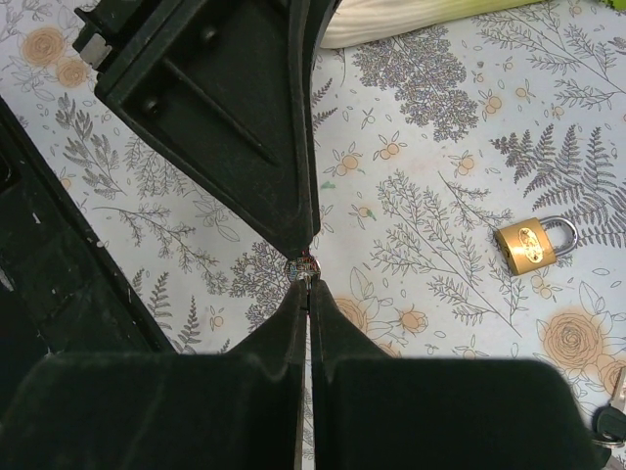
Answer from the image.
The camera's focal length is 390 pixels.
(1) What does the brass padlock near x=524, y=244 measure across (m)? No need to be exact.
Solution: around 0.04 m
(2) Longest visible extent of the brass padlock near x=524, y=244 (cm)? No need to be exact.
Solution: around 6 cm
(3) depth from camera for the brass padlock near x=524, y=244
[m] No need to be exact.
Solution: around 0.28 m
